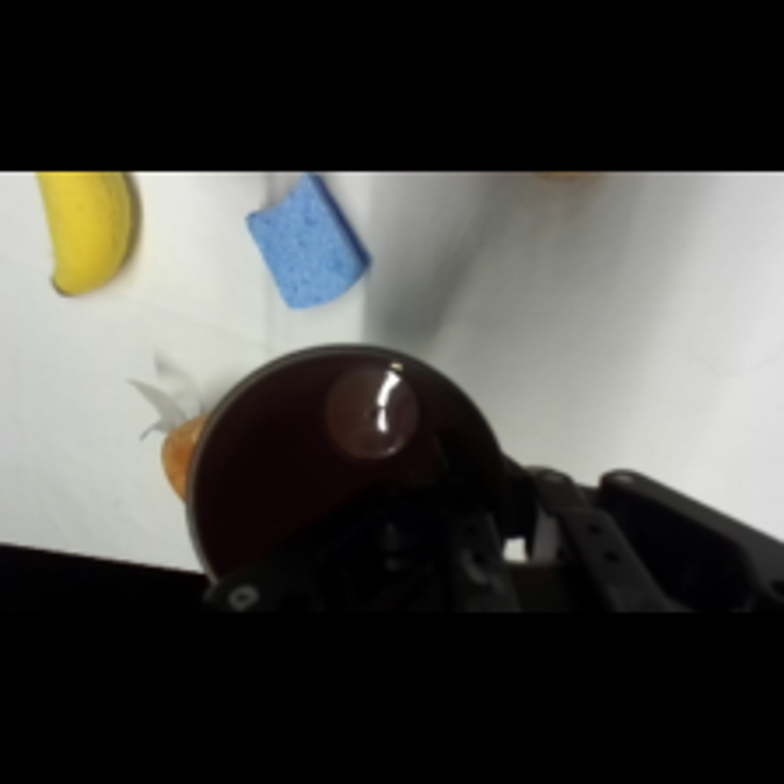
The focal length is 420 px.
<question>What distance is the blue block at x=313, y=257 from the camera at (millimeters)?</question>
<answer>Looks like 278 millimeters.</answer>
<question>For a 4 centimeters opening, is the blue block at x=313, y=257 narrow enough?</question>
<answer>no</answer>
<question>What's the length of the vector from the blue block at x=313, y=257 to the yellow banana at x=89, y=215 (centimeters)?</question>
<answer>Roughly 15.8 centimeters in a straight line.</answer>
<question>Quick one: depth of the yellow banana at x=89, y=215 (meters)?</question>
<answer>Estimated at 0.288 meters.</answer>
